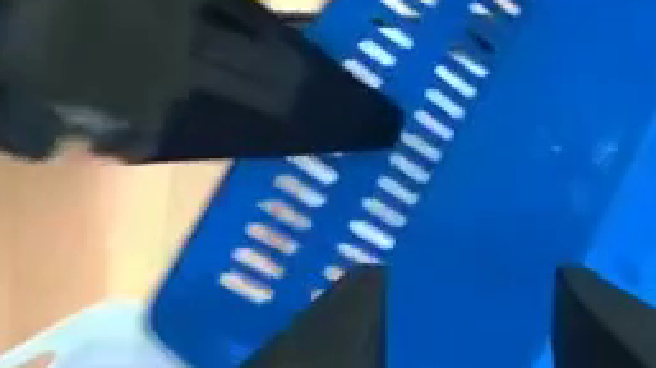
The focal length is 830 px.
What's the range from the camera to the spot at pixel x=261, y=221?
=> 23.1 cm
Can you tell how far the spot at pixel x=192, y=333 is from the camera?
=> 21.6 cm
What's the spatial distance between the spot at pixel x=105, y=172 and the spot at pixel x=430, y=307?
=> 34.8 cm
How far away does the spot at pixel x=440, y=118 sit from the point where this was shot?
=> 25.8 cm
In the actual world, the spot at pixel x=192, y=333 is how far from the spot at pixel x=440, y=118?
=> 10.1 cm
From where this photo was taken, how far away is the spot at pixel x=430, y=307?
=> 24.5 cm
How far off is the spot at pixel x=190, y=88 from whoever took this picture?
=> 19.5 cm
